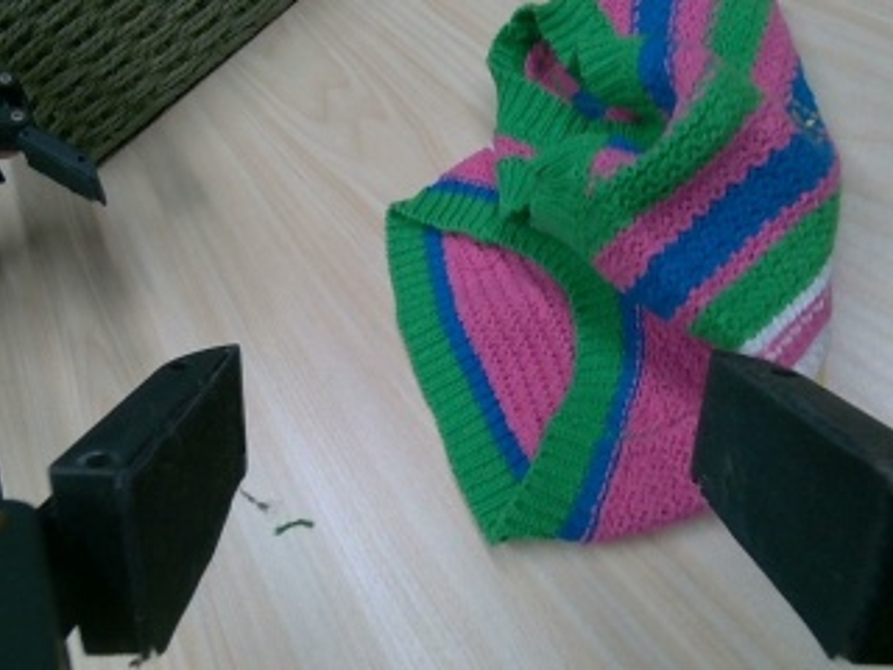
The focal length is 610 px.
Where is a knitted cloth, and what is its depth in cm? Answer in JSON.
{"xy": [612, 247], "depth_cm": 16.9}
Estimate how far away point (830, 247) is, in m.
0.17
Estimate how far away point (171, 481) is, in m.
0.07
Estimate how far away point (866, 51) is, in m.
0.21
